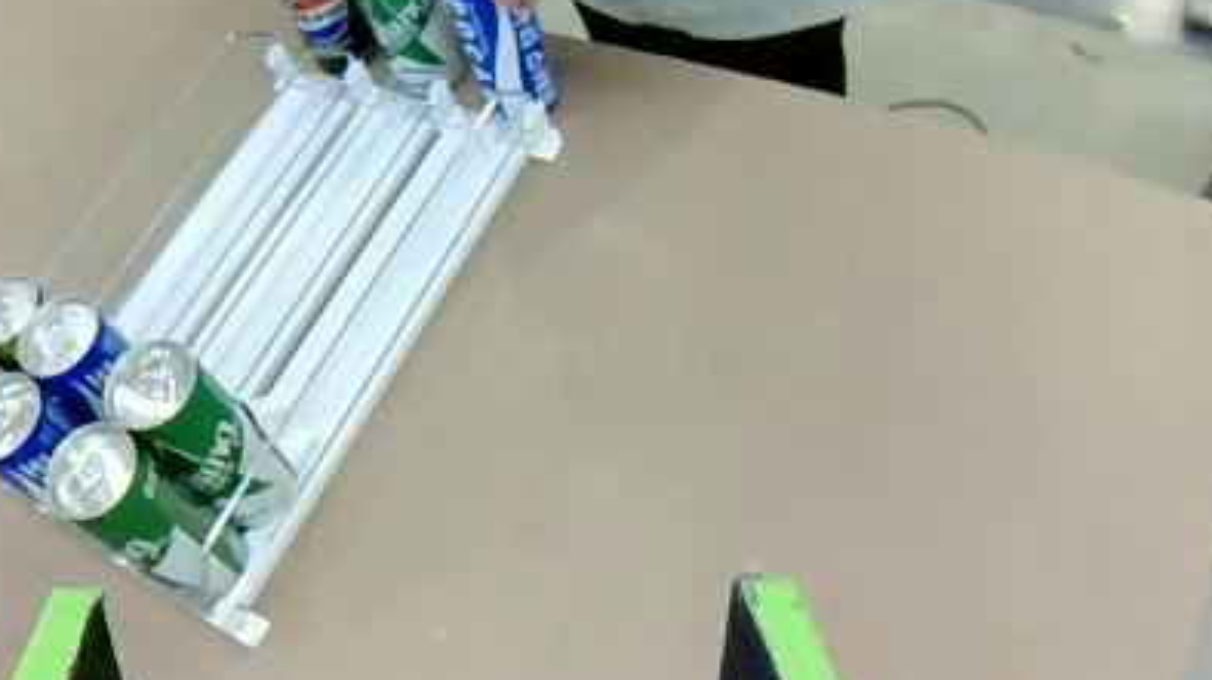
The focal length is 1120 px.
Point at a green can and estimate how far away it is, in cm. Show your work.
Location: (210, 444)
Edges: (165, 469), (235, 399)
Span in pixels = √((235 - 165)² + (469 - 399)²) = 99 px
Physical span ≈ 5.1 cm
Distance = focal length × physical span / span in pixels = 1120 × 5.1 / 99 = 57.7 cm
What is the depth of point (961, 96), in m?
1.755
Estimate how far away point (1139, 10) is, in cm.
174.7
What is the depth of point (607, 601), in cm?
56.1
